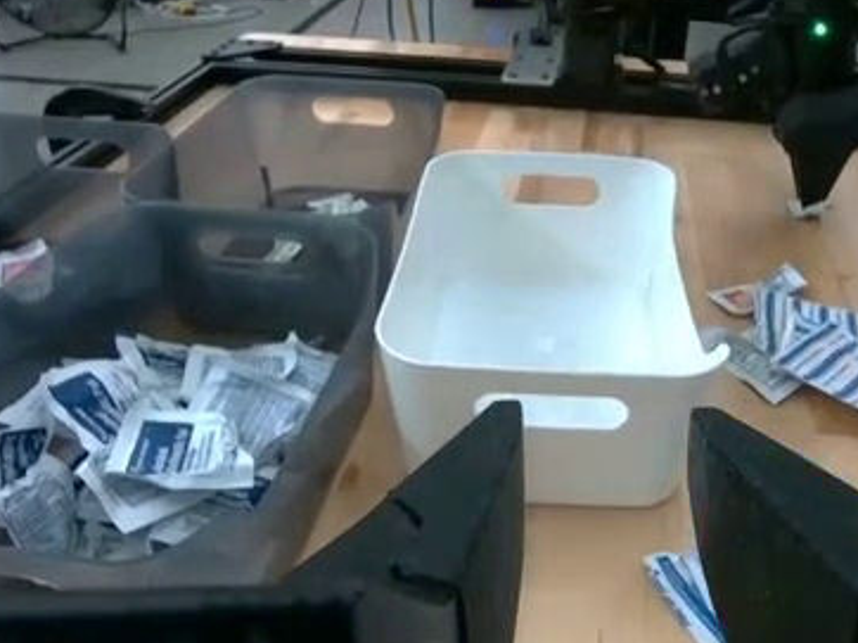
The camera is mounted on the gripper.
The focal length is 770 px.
| the white packet at (176, 451) left/right of gripper | Left |
| distance from fingertips to the blue-striped packet at (671, 568) | 196 millimeters |
| fingertip-to-grey bin at (155, 274) lateral offset | 203 millimeters left |
| the grey bin at (155, 274) camera range | 377 millimeters |
| Wrist image vertical direction from the gripper's centerline for the white packet at (176, 451) | Down |
